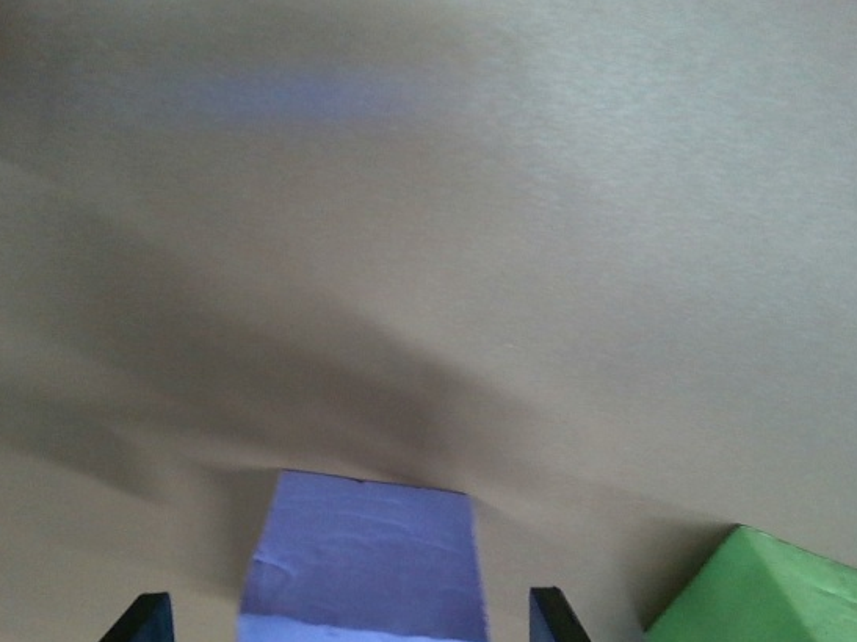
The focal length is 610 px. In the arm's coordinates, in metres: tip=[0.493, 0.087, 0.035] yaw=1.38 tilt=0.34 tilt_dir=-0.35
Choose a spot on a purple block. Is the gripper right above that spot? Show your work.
Purple block: at (359, 602)
Going straight down, the gripper lands at: (354, 597)
Offset right in the picture ≈ 0.004 m
Offset up in the picture ≈ 0.013 m
Picture right, in the arm's axes = (cos(yaw), sin(yaw)) = (cos(1.38), sin(1.38)) = (0.190, 0.982)
Picture up, in the arm's axes = (-sin(yaw), cos(yaw)) = (-0.982, 0.190)
Move = offset right × picture right + offset up × picture up = 0.004 × (0.190, 0.982) + 0.013 × (-0.982, 0.190) = (-0.012, 0.006) m
Target = tip + move = (0.493, 0.087) + (-0.012, 0.006) = (0.481, 0.093) m
Distance to move = √((-0.012)² + 0.006²) = 0.013 m
Lined up (within 0.02 m)? 0.013 < 0.02, so yes
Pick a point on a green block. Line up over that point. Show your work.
Green block: at (776, 625)
Going straight down, the gripper lands at: (354, 597)
Offset right in the picture ≈ 0.117 m
Offset up in the picture ≈ -0.012 m
Picture right, in the arm's axes = (cos(yaw), sin(yaw)) = (cos(1.38), sin(1.38)) = (0.190, 0.982)
Picture up, in the arm's axes = (-sin(yaw), cos(yaw)) = (-0.982, 0.190)
Move = offset right × picture right + offset up × picture up = 0.117 × (0.190, 0.982) + (-0.012) × (-0.982, 0.190) = (0.034, 0.113) m
Target = tip + move = (0.493, 0.087) + (0.034, 0.113) = (0.527, 0.200) m
Distance to move = √(0.034² + 0.113²) = 0.118 m
Lined up already (within 0.02 m)? 0.118 ≥ 0.02, so no
